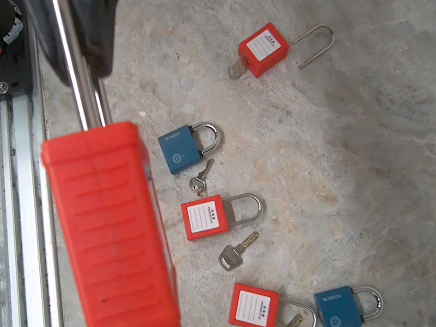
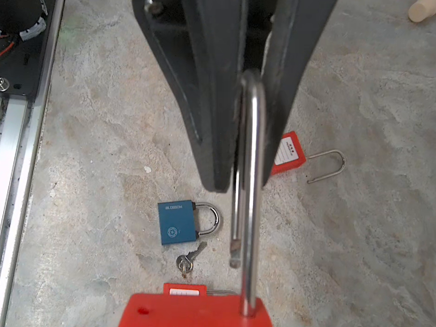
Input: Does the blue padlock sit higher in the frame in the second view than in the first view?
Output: no
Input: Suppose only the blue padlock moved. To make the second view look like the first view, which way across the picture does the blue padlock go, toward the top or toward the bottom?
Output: toward the top
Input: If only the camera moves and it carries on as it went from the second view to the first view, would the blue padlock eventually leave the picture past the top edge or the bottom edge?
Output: the top edge
